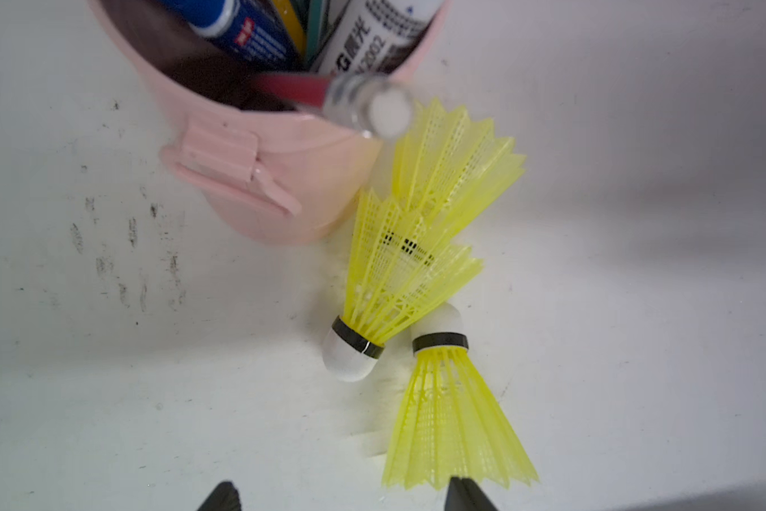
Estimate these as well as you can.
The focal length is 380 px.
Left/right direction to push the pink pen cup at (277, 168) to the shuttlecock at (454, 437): right.
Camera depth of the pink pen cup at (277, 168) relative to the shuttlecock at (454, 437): closer.
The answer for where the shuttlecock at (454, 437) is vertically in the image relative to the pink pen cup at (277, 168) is down.
